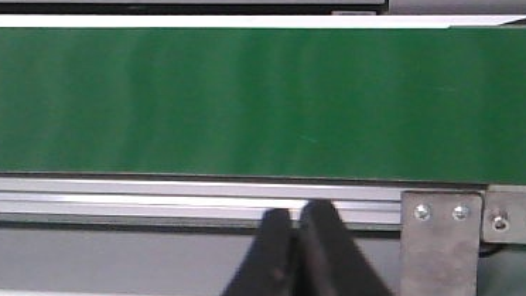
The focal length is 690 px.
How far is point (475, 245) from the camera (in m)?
0.295
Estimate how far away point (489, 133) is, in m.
0.320
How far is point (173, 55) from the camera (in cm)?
40.3
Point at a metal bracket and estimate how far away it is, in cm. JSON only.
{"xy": [440, 221], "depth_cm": 29.2}
